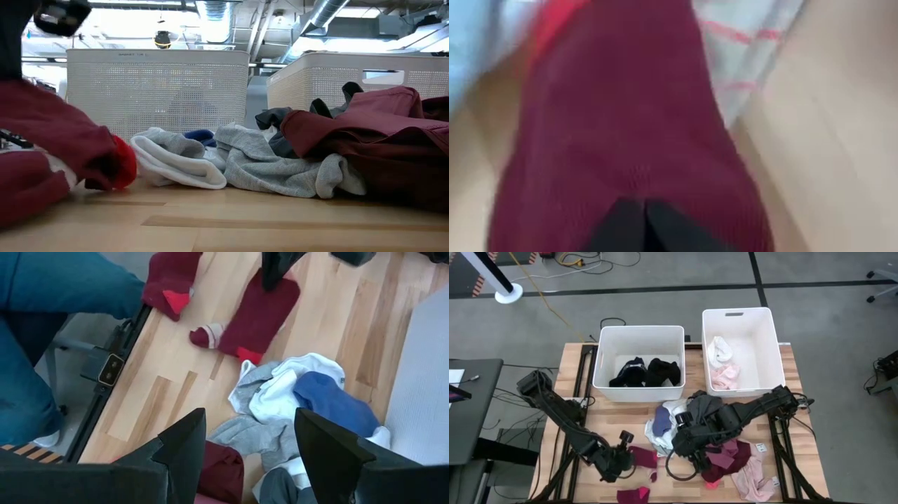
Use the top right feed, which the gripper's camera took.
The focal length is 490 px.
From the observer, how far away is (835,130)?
0.627 ft

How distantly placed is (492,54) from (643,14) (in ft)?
0.227

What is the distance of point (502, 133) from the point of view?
20.5 centimetres

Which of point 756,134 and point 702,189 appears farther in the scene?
point 756,134

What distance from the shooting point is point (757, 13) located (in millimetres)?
177

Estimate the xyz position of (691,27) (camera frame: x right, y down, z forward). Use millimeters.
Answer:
(5, -30, 156)

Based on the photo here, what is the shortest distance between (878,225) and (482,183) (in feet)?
0.509

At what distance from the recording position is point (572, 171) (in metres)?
0.119

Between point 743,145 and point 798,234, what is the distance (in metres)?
0.038

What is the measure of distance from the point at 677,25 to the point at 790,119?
2.57 inches

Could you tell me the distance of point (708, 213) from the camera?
0.115 meters

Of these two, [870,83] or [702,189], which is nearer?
[702,189]

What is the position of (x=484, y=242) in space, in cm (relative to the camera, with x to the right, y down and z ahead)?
(-8.0, 5.0, 19.8)

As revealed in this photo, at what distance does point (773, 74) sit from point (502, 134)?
114 mm

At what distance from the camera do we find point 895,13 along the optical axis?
19.6 centimetres

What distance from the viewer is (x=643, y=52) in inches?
5.68

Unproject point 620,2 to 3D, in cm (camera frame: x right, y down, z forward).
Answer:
(-1.7, -3.8, 15.1)

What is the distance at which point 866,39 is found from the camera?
19.5 cm

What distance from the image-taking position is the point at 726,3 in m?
0.176

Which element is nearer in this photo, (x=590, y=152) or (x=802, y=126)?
(x=590, y=152)
